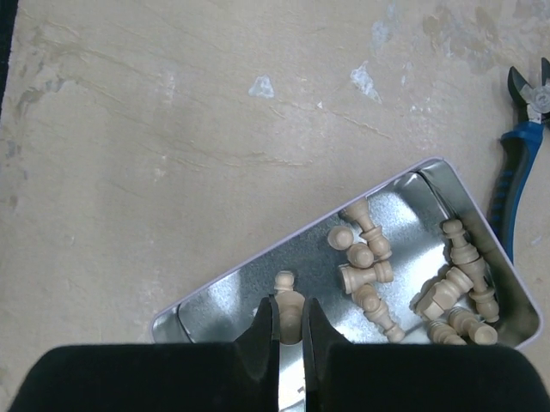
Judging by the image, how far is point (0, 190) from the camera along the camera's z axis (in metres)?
0.27

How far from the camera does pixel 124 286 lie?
0.26 meters

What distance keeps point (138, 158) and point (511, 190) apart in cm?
24.7

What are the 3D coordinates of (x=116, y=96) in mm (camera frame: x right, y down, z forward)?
(-110, -77, 268)

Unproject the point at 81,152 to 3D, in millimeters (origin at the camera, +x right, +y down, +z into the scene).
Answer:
(-134, -37, 267)

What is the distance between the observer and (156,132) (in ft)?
0.87

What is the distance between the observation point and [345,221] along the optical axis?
248 mm

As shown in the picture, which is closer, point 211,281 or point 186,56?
point 211,281

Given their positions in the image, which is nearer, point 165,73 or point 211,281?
point 211,281

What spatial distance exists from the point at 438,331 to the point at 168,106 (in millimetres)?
235

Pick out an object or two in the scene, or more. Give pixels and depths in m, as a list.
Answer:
- blue pliers [523,148]: 0.227 m
- shiny tin [216,312]: 0.250 m

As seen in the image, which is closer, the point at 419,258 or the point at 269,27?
the point at 419,258

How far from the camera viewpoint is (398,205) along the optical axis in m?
0.25

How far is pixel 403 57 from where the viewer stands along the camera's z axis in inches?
10.08

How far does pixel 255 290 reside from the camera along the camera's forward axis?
0.25 metres

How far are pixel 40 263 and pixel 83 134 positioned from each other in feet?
0.31

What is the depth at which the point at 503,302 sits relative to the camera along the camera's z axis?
0.732ft

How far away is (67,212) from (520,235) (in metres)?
0.31
